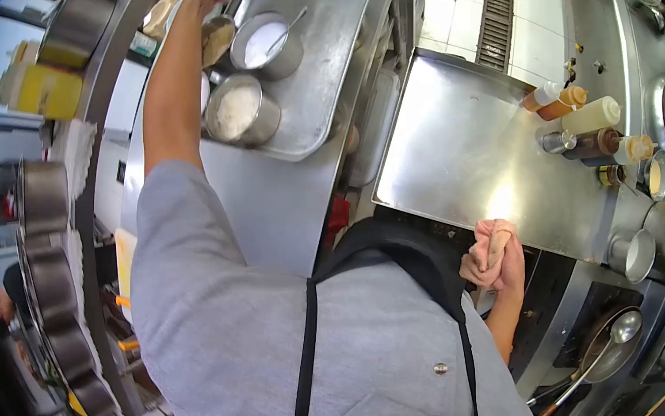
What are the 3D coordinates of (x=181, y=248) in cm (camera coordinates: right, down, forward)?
(-11.7, 3.1, 18.4)

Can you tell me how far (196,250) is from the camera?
193mm

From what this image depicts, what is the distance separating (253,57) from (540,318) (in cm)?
104.3

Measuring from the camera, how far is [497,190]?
594 millimetres

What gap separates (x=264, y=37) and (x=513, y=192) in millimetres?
683

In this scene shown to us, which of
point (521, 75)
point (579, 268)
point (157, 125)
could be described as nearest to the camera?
point (157, 125)

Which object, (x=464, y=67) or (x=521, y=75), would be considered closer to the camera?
(x=464, y=67)

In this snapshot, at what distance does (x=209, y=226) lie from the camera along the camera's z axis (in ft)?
0.738

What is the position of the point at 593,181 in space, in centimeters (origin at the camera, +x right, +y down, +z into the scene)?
(74.5, -6.9, 50.6)

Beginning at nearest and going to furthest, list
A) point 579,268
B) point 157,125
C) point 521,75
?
point 157,125 < point 579,268 < point 521,75

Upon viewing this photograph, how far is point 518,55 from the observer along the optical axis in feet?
3.699

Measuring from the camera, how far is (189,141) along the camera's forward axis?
28.5 cm

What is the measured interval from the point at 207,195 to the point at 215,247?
0.056m

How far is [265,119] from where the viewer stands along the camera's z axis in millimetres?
464

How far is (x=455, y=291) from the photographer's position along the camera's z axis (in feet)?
1.066

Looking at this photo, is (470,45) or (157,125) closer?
(157,125)

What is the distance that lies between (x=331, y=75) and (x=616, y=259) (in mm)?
878

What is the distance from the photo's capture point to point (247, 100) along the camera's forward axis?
17.55 inches

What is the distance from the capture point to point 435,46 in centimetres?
123.5

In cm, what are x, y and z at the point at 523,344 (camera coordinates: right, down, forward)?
(62.8, 48.2, 66.6)

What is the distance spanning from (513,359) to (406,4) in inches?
52.87

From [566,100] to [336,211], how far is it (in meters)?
0.699

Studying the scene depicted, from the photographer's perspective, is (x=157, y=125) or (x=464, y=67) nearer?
(x=157, y=125)
